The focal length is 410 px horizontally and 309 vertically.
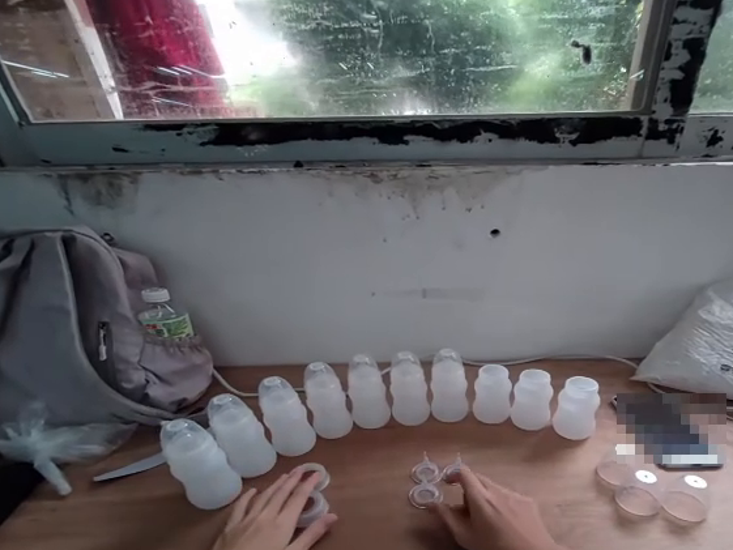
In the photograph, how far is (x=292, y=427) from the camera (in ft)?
1.608

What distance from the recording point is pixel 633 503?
34.3 centimetres

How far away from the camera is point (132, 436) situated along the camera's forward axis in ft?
1.905

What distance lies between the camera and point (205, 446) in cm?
42.1

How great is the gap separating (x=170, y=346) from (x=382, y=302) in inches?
12.55

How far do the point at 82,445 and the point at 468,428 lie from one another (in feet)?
1.621

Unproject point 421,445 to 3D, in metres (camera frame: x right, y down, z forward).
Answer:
(0.068, 0.289, 0.490)

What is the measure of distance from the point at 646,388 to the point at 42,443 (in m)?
0.824

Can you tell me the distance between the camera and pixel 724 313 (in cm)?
55.3

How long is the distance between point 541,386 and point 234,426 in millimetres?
361

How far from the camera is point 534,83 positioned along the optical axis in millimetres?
5675

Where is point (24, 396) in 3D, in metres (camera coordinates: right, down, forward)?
(-0.453, 0.223, 0.621)

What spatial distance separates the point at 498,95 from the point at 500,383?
22.265ft

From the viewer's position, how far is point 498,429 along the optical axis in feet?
1.630

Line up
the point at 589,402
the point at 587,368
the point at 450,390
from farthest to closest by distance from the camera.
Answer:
the point at 587,368
the point at 450,390
the point at 589,402

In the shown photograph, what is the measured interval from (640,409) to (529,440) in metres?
0.181

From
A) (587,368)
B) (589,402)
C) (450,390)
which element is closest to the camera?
(589,402)

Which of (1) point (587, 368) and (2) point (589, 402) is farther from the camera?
(1) point (587, 368)

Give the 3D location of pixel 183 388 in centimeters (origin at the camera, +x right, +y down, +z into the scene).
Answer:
(-26.8, 22.7, 64.5)

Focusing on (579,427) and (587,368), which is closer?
(579,427)

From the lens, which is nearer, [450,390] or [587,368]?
[450,390]

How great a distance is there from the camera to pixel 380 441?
509mm

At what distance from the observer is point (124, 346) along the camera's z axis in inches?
24.40
